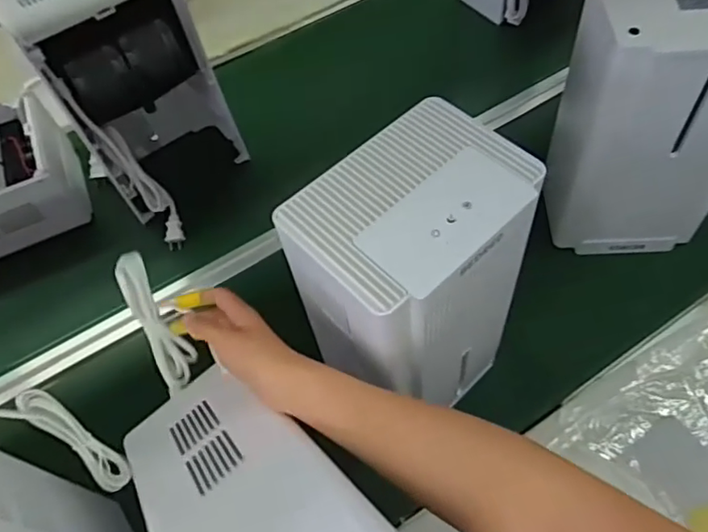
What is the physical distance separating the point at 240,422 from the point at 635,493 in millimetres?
443

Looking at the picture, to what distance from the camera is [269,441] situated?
46.4cm

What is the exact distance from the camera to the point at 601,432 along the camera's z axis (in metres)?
0.661

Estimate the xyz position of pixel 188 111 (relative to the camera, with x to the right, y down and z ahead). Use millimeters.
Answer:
(-281, -264, 989)

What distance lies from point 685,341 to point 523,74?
61.9cm

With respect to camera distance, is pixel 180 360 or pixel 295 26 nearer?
pixel 180 360

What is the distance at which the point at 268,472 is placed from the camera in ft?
1.436

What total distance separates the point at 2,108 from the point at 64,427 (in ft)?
2.006

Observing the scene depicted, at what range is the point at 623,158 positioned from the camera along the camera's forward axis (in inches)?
25.44

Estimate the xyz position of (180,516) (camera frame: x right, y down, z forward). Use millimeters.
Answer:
(-128, 184, 442)

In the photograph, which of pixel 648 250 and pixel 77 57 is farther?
pixel 648 250

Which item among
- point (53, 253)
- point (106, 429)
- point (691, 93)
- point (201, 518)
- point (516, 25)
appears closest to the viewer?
point (201, 518)

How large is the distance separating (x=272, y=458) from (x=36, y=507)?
222mm

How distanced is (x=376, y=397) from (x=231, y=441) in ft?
0.466

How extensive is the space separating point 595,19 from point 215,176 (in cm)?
61.2

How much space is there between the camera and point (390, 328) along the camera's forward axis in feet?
1.480

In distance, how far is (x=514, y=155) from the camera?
473mm

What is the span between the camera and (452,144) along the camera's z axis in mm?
485

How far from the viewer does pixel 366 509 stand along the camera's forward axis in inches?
15.00

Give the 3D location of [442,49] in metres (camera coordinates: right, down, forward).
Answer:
(0.185, -0.453, 1.180)

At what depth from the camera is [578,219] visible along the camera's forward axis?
76.1 cm

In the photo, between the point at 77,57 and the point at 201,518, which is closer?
the point at 201,518

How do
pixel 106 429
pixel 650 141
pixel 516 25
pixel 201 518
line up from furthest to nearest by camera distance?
pixel 516 25 > pixel 106 429 > pixel 650 141 > pixel 201 518
